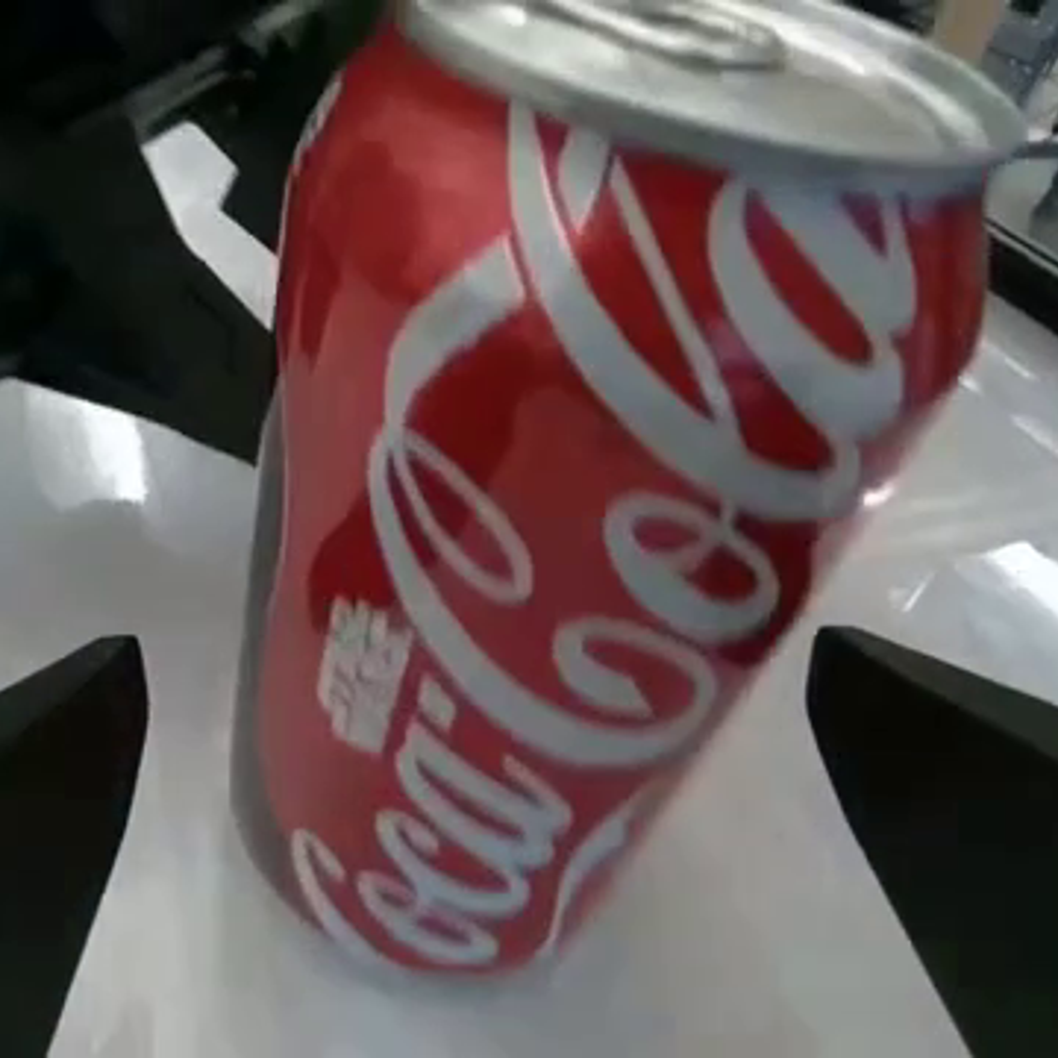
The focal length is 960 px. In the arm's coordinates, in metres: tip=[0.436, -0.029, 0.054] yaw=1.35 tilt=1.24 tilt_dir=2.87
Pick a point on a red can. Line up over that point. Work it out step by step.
Red can: pixel (633, 295)
Going straight down, the gripper lands at: (482, 690)
Offset right in the image ~ -0.001 m
Offset up in the image ~ -0.006 m (as if seen from straight overhead; perspective puts the point's pixel above the landing spot)
Image right, in the arm's axes = (cos(yaw), sin(yaw)) = (cos(1.35), sin(1.35)) = (0.219, 0.976)
Image up, in the arm's axes = (-sin(yaw), cos(yaw)) = (-0.976, 0.219)
Move = offset right * image right + offset up * image up = -0.001 * (0.219, 0.976) + (-0.006) * (-0.976, 0.219) = (0.006, -0.002) m
Target = tip + move = (0.436, -0.029) + (0.006, -0.002) = (0.442, -0.031) m
Length of the move = sqrt(0.006**2 + (-0.002)**2) = 0.006 m
Lined up to begin with (within 0.02 m)? 0.006 < 0.02, so yes
